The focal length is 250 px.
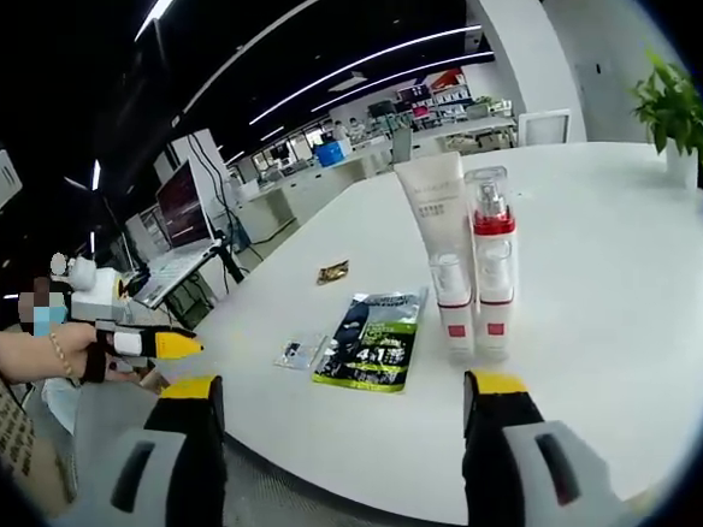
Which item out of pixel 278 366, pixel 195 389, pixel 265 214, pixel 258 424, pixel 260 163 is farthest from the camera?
pixel 260 163

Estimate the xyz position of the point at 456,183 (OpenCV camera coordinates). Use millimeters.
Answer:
(89, -67, 193)

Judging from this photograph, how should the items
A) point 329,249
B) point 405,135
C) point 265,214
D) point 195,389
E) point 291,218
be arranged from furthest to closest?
point 291,218
point 265,214
point 405,135
point 329,249
point 195,389

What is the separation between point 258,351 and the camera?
14.39 inches

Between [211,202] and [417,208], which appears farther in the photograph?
[211,202]

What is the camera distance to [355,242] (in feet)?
1.92

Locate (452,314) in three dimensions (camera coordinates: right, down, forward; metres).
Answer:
(0.082, 0.041, 0.192)

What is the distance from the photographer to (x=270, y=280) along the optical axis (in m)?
0.59

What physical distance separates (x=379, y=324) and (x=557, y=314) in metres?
0.22

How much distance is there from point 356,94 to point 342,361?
20.554 feet

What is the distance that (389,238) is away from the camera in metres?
0.53

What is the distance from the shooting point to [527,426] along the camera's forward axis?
57mm

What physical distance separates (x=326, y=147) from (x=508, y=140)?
2.59 meters

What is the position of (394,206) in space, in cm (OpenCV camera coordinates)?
(12.3, -16.5, 71.0)

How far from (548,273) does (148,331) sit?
0.47 metres

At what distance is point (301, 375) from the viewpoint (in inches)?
11.49

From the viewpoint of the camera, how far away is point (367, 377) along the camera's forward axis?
255mm

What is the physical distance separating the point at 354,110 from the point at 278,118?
1741mm

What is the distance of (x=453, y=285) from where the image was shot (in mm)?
180

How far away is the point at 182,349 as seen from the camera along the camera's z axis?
0.20m

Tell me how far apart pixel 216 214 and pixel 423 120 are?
431.0cm

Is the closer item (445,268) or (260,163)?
(445,268)

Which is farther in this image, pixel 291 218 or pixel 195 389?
pixel 291 218
